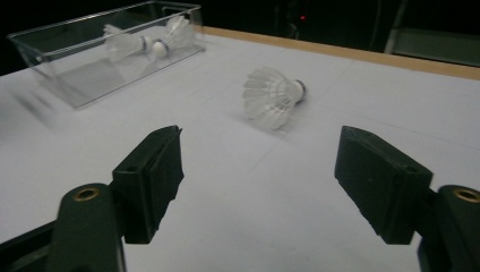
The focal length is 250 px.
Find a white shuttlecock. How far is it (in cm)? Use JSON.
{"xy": [274, 93], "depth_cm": 26.1}
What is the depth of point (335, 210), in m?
0.18
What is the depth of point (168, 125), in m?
0.28
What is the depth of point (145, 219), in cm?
7.0
